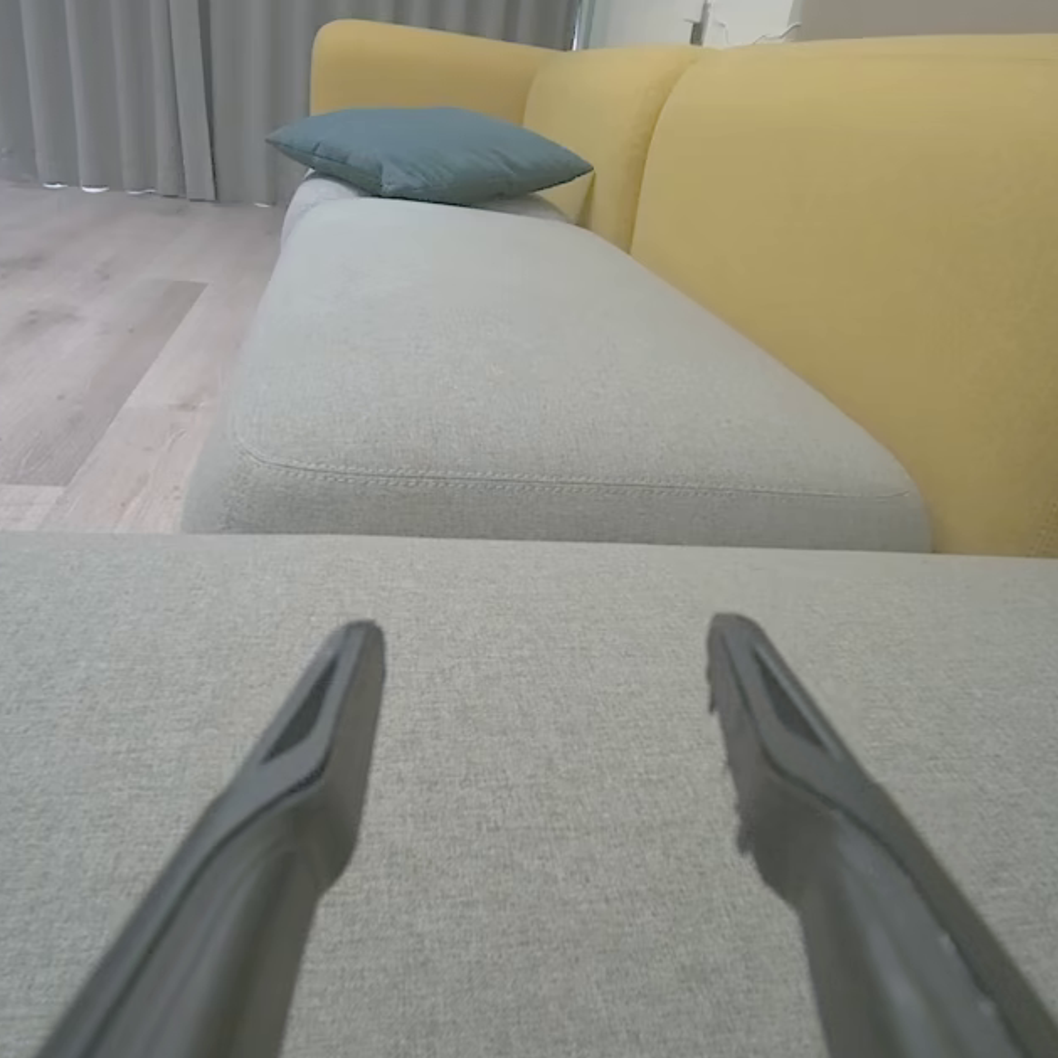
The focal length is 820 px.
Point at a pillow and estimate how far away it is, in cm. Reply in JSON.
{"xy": [446, 155], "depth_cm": 148.9}
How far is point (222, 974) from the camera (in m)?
0.063
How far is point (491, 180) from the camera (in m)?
1.541
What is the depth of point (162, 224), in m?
2.702
